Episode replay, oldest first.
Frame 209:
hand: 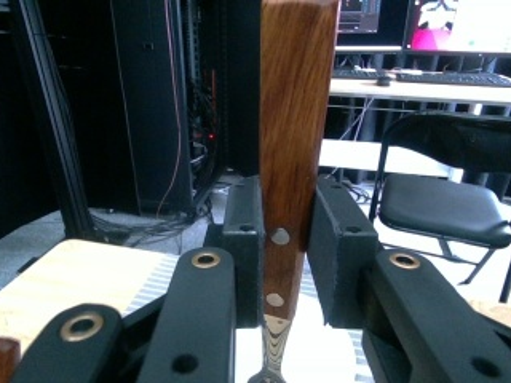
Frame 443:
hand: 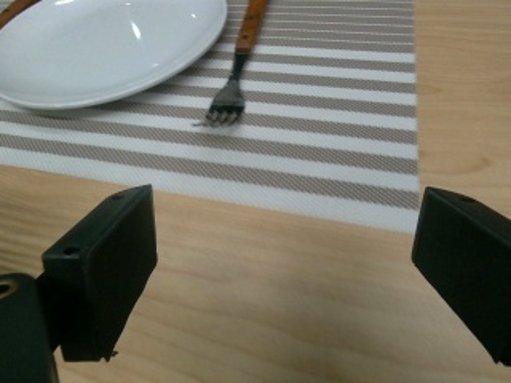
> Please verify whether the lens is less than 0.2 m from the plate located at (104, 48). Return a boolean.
false
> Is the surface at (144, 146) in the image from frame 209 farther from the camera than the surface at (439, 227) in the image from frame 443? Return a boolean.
true
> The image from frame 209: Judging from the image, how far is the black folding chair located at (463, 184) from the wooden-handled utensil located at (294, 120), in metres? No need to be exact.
roughly 1.4 m
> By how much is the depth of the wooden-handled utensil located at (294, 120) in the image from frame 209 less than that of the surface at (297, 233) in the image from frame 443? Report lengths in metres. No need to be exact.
0.1 m
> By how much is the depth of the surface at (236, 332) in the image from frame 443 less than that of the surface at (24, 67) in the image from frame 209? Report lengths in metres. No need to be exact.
1.0 m
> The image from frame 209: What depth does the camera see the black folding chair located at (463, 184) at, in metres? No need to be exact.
roughly 1.3 m
